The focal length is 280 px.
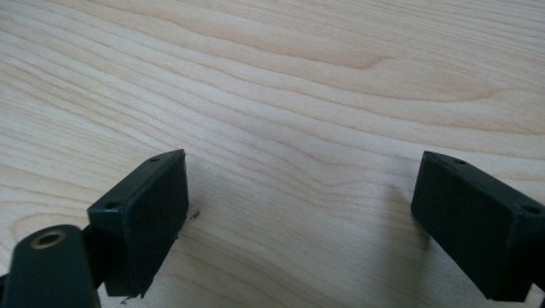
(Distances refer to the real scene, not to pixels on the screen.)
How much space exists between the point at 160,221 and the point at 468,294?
9.6 cm

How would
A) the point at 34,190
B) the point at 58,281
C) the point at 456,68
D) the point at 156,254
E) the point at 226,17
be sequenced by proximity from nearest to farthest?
the point at 58,281 < the point at 156,254 < the point at 34,190 < the point at 456,68 < the point at 226,17

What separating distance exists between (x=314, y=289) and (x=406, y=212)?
0.04 meters

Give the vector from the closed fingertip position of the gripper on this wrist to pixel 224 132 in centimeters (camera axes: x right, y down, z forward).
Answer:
(-2.9, -1.5, 0.5)

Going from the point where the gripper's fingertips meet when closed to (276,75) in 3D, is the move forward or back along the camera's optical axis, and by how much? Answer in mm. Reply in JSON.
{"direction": "forward", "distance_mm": 19}

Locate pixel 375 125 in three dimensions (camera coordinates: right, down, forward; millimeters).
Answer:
(44, -12, 117)

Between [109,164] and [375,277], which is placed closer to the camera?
[375,277]

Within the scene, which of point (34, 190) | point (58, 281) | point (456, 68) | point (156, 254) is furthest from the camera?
point (456, 68)

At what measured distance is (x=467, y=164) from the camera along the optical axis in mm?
77

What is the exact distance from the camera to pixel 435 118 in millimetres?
118

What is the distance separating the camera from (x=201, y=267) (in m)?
0.09

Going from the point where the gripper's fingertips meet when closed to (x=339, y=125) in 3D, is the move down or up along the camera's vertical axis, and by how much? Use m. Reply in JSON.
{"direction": "up", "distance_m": 0.019}

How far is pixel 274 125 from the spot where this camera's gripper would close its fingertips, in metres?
0.02

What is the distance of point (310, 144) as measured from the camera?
11.3cm

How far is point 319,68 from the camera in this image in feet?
0.43

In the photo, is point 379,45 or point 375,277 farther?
point 379,45

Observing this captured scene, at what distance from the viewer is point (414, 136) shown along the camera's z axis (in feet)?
0.37

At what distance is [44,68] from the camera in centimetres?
13.6

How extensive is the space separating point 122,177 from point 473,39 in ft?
0.58

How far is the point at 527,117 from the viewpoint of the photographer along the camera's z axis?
11.7 cm

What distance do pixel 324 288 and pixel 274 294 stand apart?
0.64 inches

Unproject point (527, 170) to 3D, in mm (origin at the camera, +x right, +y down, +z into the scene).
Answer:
(98, 6, 106)

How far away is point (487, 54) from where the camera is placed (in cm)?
13.4

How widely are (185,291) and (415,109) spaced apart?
11.4 centimetres

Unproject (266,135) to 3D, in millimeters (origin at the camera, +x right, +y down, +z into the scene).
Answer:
(-2, -8, 116)

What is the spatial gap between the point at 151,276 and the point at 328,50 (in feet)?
0.40

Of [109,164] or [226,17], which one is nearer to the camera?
[109,164]
